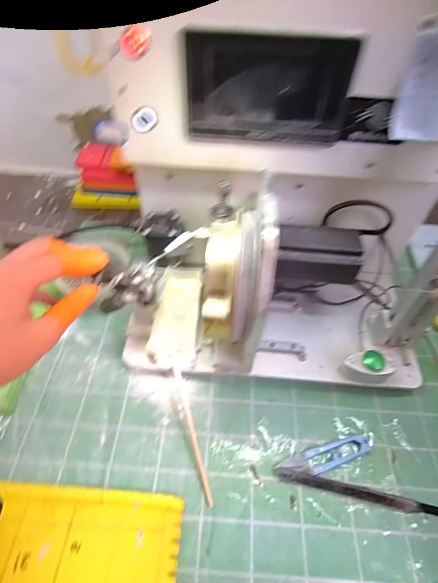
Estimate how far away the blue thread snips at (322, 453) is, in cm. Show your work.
Opposite edges: (273, 471), (371, 443)
Real size ≈ 10.5 cm
Size in pixels = sqrt((371 - 273)^2 + (471 - 443)^2) = 102 px
Focal length ≈ 350 px
Distance from the camera = focal length * real size / size in pixels = 350 * 10.5 / 102 = 36.0 cm
